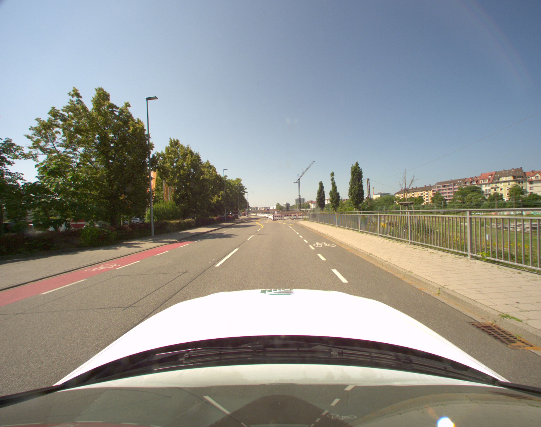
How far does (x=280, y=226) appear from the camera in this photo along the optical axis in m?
22.3

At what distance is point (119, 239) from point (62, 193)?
386 cm

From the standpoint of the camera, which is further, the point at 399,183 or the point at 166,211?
the point at 166,211

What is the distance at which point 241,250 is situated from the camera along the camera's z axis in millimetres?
8524

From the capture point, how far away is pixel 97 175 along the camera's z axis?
14.1m

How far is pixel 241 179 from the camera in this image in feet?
225

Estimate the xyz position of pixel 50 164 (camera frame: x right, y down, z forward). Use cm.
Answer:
(-1410, -298, 1277)

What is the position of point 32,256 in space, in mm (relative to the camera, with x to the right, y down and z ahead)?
(-11024, 1973, 9213)

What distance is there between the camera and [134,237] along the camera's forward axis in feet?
43.9

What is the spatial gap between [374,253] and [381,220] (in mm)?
4057

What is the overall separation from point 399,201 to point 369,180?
162 feet

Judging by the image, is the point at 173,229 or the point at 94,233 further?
the point at 173,229

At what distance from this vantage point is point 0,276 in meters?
5.91

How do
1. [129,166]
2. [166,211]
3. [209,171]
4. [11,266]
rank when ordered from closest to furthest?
[11,266] → [129,166] → [166,211] → [209,171]

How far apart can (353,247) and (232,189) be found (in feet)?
166

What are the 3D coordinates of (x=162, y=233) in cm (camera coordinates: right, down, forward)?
(-926, 176, 1676)

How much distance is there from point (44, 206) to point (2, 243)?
2.07 meters

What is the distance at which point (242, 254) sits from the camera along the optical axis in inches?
298

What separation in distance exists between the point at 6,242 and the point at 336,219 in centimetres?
1928

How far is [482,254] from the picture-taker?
5.02 m

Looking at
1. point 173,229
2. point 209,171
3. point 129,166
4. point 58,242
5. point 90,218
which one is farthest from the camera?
point 209,171

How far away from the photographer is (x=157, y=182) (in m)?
24.7
